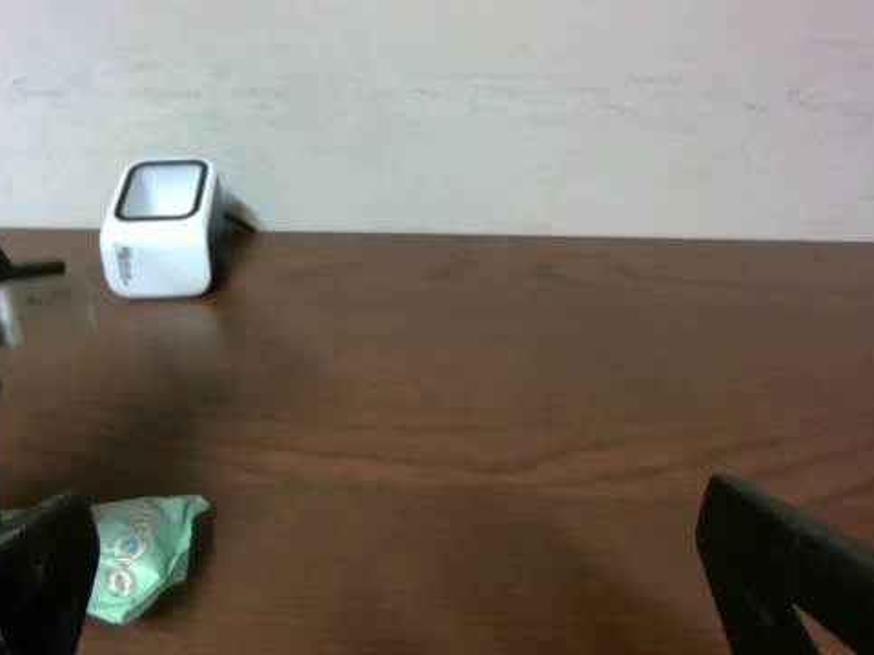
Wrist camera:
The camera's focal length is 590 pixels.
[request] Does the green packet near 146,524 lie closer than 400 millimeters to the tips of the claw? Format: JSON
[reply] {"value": true}
